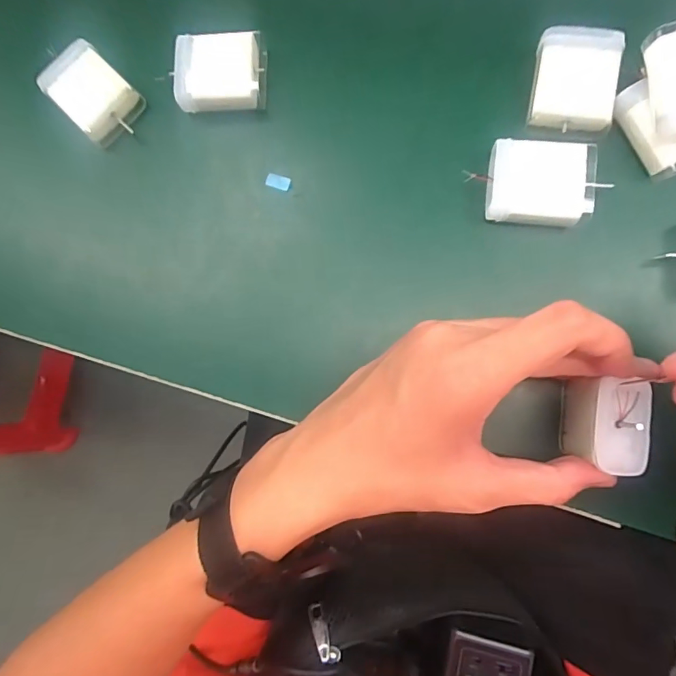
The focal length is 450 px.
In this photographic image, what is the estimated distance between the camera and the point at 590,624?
34.8cm

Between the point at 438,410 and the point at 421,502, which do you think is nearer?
the point at 438,410

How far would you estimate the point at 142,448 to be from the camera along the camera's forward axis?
1.202 metres

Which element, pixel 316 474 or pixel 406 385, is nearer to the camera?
pixel 406 385

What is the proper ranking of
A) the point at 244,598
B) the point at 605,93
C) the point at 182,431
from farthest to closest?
the point at 182,431, the point at 244,598, the point at 605,93

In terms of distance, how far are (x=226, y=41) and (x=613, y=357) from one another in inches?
10.35

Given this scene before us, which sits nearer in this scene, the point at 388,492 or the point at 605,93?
the point at 388,492

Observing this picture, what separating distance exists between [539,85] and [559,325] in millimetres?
153

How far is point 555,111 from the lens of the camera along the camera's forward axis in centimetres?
24.0

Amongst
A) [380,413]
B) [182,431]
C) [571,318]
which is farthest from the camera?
[182,431]

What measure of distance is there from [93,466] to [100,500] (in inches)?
4.40

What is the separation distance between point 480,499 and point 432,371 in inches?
2.63

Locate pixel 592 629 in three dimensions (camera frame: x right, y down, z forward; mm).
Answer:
(196, 224, 347)

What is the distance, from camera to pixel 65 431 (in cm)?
100.9

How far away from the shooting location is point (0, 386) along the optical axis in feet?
3.059

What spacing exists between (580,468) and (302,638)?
0.248m

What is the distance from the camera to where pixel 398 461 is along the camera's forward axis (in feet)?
0.612

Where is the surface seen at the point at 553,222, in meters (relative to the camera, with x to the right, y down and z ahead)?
(0.113, -0.061, 0.237)

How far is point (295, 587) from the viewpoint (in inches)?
13.63

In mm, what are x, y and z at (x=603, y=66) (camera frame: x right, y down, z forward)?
(139, -142, 236)

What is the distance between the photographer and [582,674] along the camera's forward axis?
1.113 ft

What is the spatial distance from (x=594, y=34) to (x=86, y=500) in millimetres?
1321

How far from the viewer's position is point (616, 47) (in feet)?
0.772
